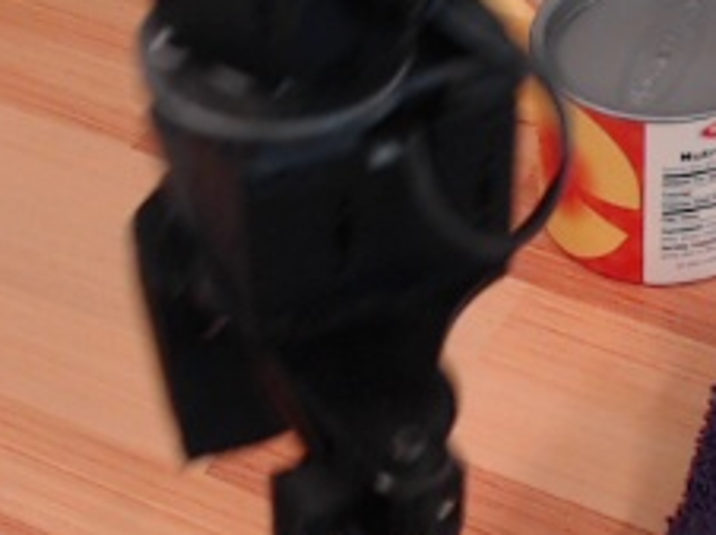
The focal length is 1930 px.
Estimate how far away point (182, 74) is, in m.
0.277
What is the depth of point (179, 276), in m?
0.341
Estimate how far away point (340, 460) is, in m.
0.302
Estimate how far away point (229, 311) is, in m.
0.307
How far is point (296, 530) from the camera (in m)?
0.305
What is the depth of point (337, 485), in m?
0.300
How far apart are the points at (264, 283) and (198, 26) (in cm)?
4.2
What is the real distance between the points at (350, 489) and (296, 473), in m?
0.010
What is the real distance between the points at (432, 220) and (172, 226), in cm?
6.1
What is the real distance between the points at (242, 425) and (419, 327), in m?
0.081
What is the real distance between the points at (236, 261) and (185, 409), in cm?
7.3
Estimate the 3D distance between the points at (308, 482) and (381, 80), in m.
0.066
